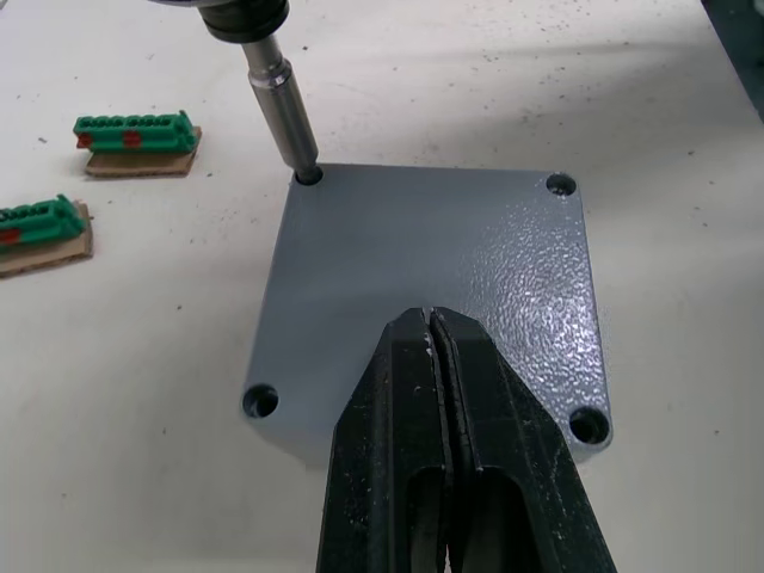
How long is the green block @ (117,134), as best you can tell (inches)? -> Around 1.9in, longest side.
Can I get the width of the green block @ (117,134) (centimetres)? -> Looks like 1.4cm.
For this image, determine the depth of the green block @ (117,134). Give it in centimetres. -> 19.4cm, roughly.
